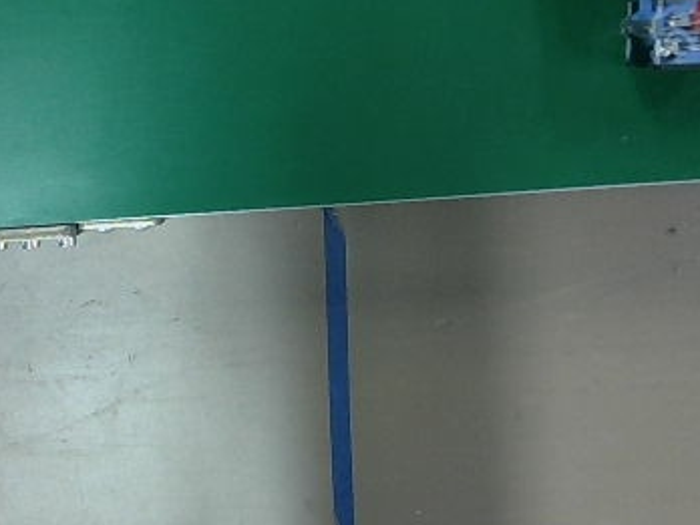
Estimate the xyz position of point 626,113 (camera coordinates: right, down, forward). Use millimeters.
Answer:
(108, -59, 380)

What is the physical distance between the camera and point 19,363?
1.447ft

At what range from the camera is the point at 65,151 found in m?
0.360

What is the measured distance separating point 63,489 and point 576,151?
0.290 metres

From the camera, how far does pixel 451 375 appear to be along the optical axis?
0.464m

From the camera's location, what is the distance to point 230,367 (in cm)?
45.2

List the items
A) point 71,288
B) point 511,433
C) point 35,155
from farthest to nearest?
1. point 511,433
2. point 71,288
3. point 35,155

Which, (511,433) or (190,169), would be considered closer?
(190,169)

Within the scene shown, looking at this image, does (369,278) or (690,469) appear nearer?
(369,278)

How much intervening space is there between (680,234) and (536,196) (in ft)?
0.238

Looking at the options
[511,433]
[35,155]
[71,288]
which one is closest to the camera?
[35,155]

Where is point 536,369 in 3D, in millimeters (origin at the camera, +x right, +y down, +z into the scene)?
(90, 52, 468)

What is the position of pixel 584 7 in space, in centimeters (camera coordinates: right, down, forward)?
(9.0, -9.9, 37.2)

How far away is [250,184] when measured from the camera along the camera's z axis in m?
0.369

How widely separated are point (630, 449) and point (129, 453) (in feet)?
0.815

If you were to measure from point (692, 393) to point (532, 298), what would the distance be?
94 millimetres

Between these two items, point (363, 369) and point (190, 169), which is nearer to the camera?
point (190, 169)

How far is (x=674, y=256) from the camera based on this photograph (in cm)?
46.5

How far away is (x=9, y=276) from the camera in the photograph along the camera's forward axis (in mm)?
433

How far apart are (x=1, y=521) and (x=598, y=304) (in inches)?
12.36

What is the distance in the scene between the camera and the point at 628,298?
46.7cm

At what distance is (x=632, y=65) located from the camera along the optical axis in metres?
0.377

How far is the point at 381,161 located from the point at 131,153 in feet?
0.324
